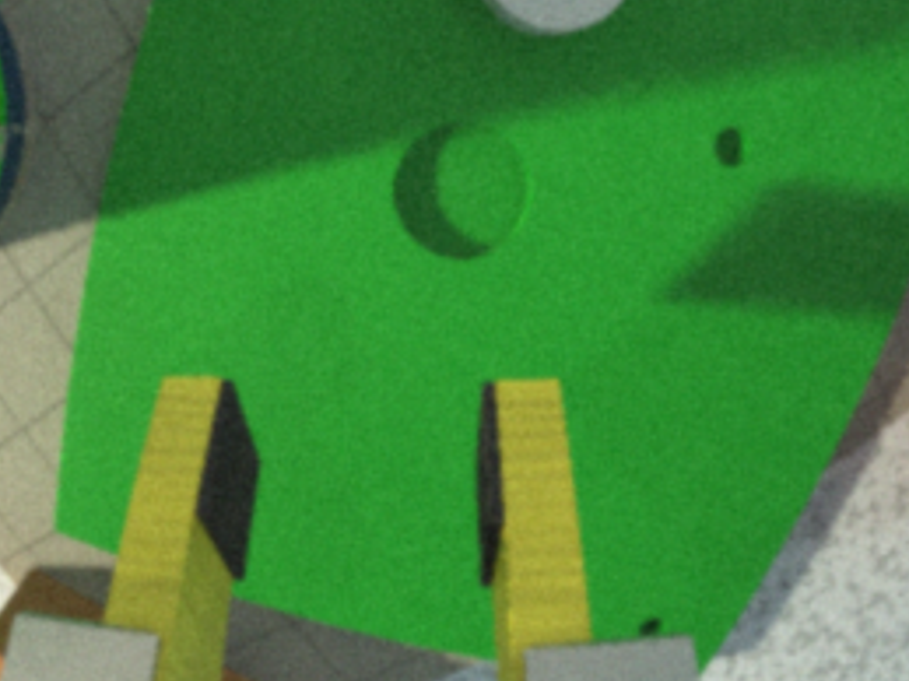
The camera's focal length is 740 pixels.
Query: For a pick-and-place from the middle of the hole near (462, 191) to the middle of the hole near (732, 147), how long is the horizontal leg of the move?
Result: 6 centimeters
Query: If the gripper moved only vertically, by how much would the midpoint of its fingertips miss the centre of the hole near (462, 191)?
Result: 3 centimeters
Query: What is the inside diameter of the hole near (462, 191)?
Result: 3 centimeters
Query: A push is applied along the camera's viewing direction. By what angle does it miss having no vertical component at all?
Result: 71 deg
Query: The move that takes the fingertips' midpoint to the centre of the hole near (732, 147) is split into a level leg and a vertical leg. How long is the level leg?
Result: 8 centimeters
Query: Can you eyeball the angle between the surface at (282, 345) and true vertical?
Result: 90 deg
